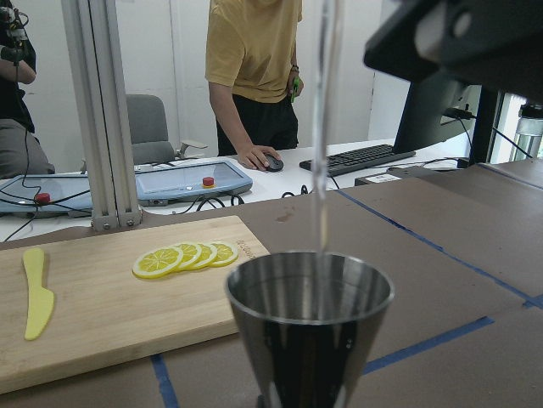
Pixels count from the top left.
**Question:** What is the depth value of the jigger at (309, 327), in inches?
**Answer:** 3.9 in

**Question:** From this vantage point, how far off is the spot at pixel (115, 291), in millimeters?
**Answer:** 415 mm

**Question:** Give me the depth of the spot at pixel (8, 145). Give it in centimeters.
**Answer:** 123.5 cm

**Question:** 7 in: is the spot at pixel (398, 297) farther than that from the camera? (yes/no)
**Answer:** yes

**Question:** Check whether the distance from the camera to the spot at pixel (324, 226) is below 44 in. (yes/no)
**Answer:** yes

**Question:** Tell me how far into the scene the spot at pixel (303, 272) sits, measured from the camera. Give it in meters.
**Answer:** 0.141 m

